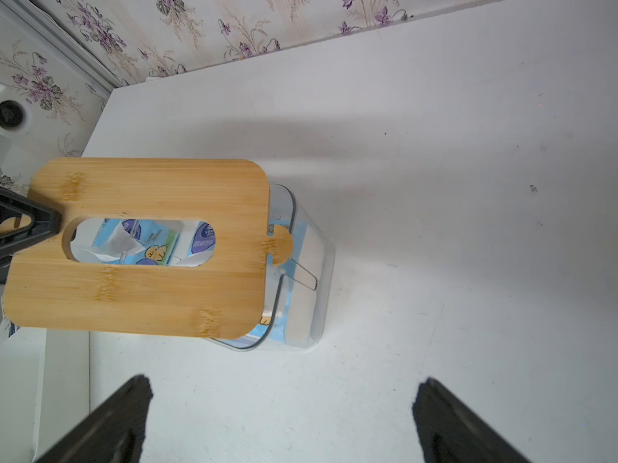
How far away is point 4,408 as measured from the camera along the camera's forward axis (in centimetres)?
34.7

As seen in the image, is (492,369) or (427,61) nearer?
(492,369)

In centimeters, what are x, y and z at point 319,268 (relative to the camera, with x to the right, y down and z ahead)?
(0.9, 3.4, 28.1)

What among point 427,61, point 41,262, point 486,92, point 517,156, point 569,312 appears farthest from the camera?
point 427,61

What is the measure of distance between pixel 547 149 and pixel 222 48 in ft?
1.71

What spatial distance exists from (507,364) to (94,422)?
25.9 cm

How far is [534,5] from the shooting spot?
32.3 cm

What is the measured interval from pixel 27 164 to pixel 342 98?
664 millimetres

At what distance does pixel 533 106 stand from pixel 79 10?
0.77 metres

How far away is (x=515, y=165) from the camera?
0.894 ft

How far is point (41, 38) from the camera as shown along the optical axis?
1.761ft

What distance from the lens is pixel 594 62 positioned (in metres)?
0.28

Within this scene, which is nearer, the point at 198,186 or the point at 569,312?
the point at 198,186

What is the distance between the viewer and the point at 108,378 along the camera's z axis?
13.83 inches

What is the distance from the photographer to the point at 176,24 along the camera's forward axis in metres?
0.51

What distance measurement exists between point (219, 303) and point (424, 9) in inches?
17.53

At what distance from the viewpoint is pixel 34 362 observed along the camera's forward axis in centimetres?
39.8

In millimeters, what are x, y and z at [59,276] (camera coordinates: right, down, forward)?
(-161, 27, 164)

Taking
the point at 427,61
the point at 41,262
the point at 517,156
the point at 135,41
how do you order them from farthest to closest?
the point at 135,41 → the point at 427,61 → the point at 517,156 → the point at 41,262

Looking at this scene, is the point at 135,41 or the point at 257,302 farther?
the point at 135,41

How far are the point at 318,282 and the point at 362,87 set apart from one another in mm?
238

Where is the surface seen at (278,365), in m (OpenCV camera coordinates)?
(-0.032, 0.125, 0.281)

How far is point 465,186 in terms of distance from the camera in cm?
28.1
